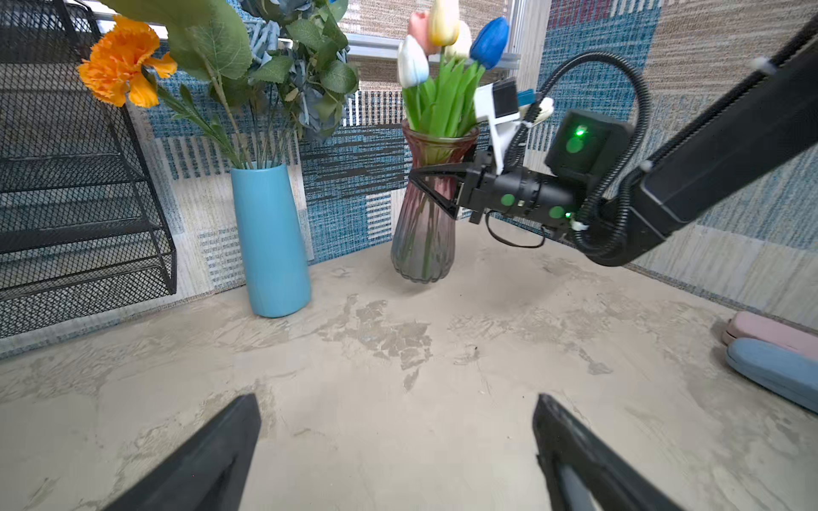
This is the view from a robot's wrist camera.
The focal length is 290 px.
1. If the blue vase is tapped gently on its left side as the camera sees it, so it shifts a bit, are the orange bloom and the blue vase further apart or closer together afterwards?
further apart
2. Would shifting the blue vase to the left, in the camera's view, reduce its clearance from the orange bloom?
yes
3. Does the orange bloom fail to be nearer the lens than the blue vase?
no
